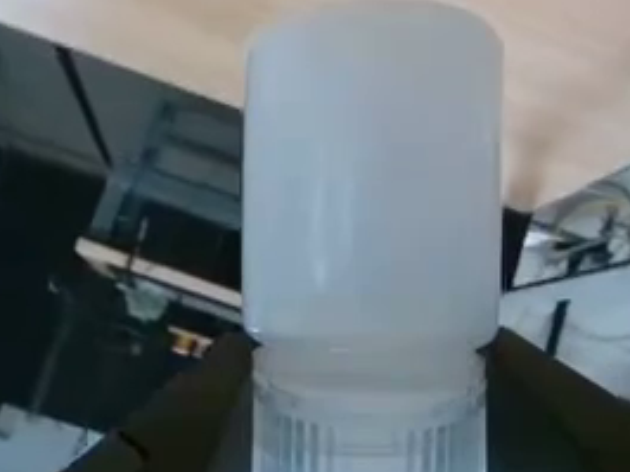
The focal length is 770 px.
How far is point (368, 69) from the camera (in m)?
0.10
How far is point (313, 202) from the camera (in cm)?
10.6
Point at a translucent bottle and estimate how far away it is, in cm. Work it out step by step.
Position in the image: (375, 74)
Edge pixels: (245, 268), (498, 268)
Span in the image = 498 - 245 = 253 px
Real span ≈ 3.6 cm
Distance = focal length · real span / span in the image = 770 · 3.6 / 253 = 11.0 cm
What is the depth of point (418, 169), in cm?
10.5
